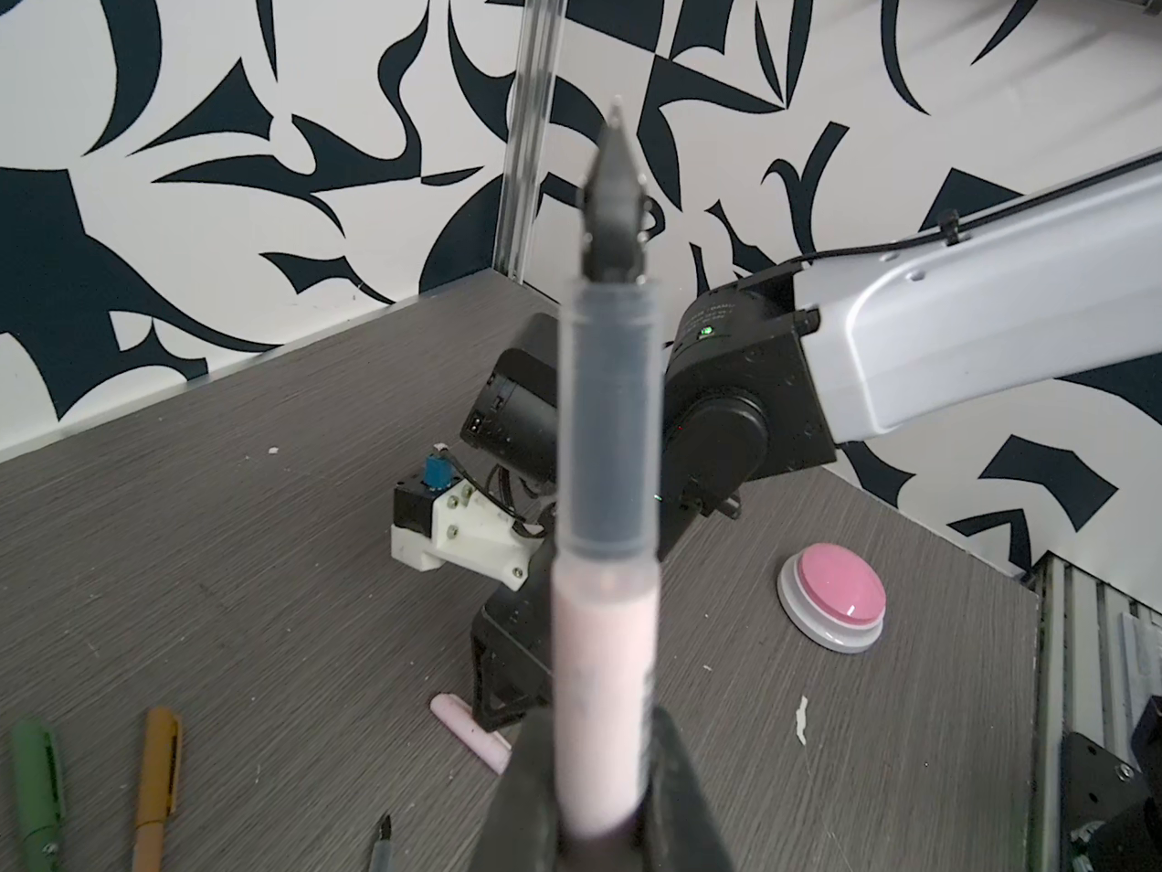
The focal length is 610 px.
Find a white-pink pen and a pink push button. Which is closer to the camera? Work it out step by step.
White-pink pen: at (622, 664), depth ≈ 6.5 cm
Pink push button: at (829, 588), depth ≈ 49.3 cm
Depths: 6.5 < 49.3
Closer: white-pink pen
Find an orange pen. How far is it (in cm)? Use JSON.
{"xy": [160, 774], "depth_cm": 31.9}
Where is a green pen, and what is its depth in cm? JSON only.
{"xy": [37, 774], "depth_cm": 30.8}
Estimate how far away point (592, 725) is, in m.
0.07
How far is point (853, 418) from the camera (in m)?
0.23
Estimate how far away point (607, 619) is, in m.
0.06
